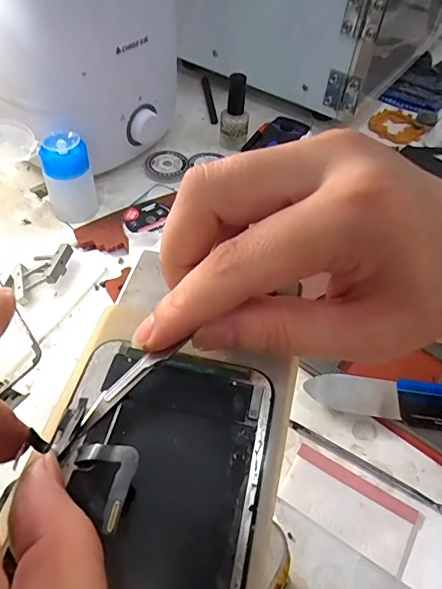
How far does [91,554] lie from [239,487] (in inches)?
1.93

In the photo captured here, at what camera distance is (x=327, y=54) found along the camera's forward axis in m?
0.490

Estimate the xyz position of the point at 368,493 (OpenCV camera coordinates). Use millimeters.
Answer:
(94, 127, 290)

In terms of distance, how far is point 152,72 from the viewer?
437mm

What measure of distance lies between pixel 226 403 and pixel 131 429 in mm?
33

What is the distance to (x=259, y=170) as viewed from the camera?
0.471 ft

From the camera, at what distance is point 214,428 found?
152 mm

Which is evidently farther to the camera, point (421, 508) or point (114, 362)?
point (421, 508)

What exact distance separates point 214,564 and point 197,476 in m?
0.025

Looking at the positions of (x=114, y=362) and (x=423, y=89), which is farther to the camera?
(x=423, y=89)

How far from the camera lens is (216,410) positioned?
155mm

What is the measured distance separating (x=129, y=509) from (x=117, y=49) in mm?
377

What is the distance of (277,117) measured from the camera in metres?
0.562

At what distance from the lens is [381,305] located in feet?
0.471

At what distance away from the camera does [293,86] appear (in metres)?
0.547

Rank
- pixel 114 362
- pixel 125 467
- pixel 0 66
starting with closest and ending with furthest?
pixel 125 467 → pixel 114 362 → pixel 0 66

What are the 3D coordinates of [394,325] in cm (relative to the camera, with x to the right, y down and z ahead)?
(5.7, 1.0, 14.8)

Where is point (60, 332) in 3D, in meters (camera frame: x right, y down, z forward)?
(-0.126, 0.029, 0.355)

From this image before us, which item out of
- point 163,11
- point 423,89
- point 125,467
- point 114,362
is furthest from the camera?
point 423,89

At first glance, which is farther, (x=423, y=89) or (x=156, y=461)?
(x=423, y=89)

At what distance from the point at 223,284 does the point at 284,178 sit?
0.040 meters

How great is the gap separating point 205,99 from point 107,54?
0.222m

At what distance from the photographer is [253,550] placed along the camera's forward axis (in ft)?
0.435
